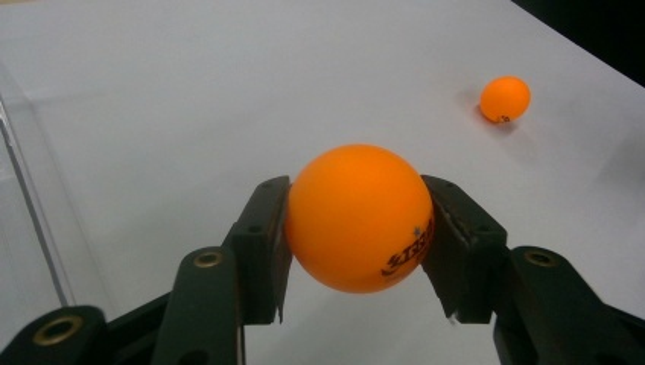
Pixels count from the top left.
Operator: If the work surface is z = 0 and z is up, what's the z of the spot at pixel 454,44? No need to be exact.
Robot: 0 mm
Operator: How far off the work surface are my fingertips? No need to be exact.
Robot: 89 mm
